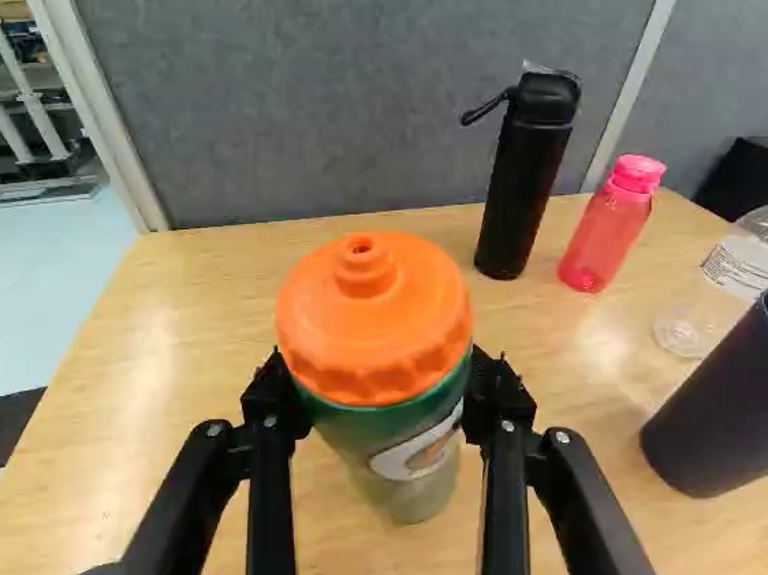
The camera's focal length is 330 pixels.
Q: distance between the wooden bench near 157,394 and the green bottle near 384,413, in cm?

~33cm.

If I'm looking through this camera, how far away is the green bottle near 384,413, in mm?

~96mm.

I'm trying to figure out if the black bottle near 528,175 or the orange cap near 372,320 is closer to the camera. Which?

The orange cap.

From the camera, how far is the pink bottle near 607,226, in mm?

~394mm.

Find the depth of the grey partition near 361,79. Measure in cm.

~49cm.

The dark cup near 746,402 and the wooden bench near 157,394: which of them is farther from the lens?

The wooden bench.

